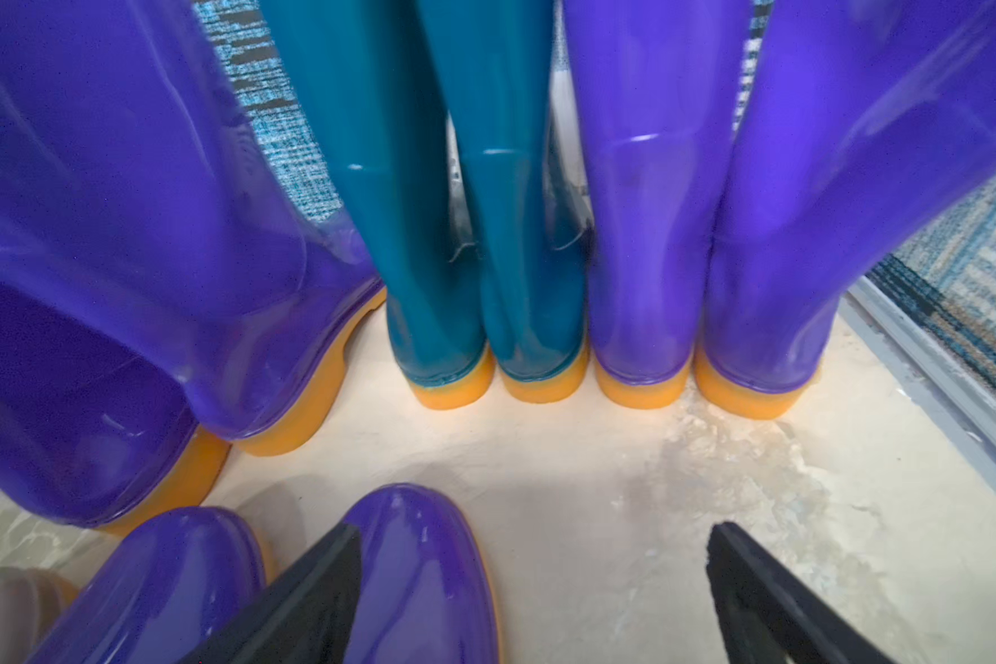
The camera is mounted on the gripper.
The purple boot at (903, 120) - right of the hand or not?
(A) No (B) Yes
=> B
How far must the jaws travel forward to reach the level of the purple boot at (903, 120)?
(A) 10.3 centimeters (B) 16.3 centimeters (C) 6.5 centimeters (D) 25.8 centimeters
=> C
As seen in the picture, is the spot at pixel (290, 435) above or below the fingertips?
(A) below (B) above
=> B
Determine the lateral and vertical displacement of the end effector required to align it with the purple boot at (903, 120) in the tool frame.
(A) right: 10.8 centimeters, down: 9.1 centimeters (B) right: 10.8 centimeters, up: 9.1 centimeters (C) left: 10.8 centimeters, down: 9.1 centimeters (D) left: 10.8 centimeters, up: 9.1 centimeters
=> B
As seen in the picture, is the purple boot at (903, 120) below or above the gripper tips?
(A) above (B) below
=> A
